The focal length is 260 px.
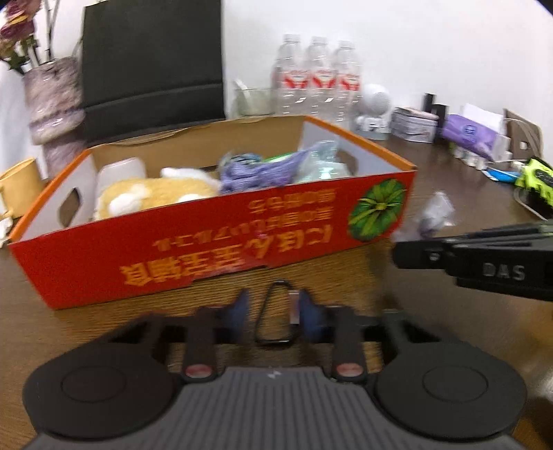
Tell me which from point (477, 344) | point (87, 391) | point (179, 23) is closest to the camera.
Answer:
point (87, 391)

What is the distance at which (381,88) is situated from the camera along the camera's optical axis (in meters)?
0.492

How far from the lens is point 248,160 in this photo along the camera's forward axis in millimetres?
337

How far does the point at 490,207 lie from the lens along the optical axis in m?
0.301

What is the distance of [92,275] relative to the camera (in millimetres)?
145

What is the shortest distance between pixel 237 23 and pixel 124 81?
25.8 cm

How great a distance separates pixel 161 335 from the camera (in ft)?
0.251

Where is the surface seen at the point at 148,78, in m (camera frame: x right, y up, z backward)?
(-0.207, 0.253, -0.330)

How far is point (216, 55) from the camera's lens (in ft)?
1.103

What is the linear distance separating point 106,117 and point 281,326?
1.405 feet

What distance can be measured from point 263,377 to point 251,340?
0.097m

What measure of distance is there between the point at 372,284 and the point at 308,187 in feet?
0.296

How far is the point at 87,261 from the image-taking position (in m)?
0.137

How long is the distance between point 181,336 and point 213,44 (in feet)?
1.375

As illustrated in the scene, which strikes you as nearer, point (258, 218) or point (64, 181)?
point (258, 218)

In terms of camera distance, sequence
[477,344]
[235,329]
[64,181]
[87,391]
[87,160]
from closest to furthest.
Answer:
[87,391] < [235,329] < [477,344] < [64,181] < [87,160]

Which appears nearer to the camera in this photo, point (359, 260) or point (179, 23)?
point (359, 260)

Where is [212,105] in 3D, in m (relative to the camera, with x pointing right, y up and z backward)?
(-0.105, 0.212, -0.385)

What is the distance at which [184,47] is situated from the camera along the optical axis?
317 mm

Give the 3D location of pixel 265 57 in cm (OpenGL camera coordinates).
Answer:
(-2.0, 37.1, -45.7)

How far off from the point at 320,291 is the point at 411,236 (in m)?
0.075

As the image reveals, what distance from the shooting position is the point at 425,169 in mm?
406

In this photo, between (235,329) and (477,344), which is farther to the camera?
(477,344)
